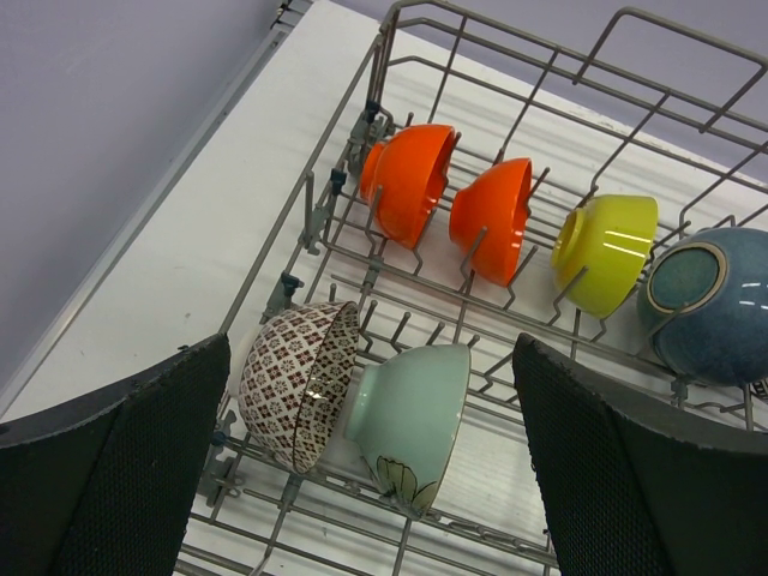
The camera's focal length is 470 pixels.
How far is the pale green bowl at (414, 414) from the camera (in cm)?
29.1
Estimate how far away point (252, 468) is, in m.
0.35
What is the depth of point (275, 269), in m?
0.44
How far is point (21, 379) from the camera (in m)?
0.39
